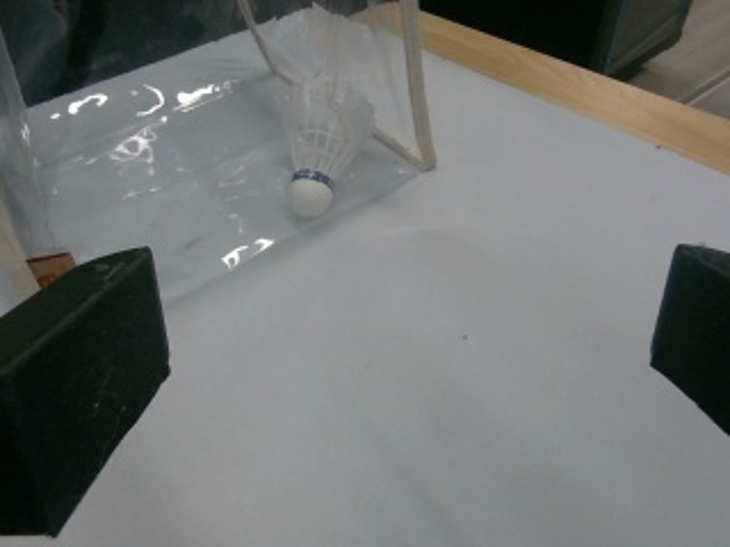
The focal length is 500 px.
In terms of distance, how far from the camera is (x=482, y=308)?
0.824ft

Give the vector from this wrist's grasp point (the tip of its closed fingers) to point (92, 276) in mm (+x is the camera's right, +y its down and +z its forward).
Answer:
(-53, -6, -35)

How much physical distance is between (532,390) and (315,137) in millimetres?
212

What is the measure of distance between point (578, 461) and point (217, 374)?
16.4cm

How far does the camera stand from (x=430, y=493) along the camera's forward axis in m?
0.193

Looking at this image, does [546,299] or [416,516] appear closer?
[416,516]

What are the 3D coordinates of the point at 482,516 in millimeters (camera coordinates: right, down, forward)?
(44, 92, 186)

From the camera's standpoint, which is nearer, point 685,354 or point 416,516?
point 685,354

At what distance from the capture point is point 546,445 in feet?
0.660

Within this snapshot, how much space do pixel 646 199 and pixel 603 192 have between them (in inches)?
0.97

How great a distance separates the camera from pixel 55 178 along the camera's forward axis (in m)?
0.362

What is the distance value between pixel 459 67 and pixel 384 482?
14.00 inches

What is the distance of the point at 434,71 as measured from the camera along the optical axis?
1.391ft

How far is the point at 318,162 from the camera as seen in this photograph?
0.322 meters

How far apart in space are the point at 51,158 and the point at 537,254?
0.361 metres

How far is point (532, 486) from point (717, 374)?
0.132 metres

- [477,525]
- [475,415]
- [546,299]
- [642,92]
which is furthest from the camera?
[642,92]

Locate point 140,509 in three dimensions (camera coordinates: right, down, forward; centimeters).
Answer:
(-9.0, 9.5, 19.9)

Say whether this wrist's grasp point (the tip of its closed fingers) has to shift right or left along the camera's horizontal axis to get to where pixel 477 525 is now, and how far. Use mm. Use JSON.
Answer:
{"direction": "right", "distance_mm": 31}

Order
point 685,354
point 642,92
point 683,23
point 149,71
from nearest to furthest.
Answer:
point 685,354, point 642,92, point 149,71, point 683,23

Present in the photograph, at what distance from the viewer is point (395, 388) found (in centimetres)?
22.5

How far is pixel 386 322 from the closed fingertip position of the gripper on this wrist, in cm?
14.0

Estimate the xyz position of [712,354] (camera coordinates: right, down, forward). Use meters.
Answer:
(0.055, 0.013, 0.077)

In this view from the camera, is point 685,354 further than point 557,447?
No

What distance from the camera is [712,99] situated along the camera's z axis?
1669 mm

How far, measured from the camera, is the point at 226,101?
0.418m

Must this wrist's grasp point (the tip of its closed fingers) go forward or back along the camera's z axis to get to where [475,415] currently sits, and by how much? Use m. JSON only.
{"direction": "forward", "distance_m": 0.101}
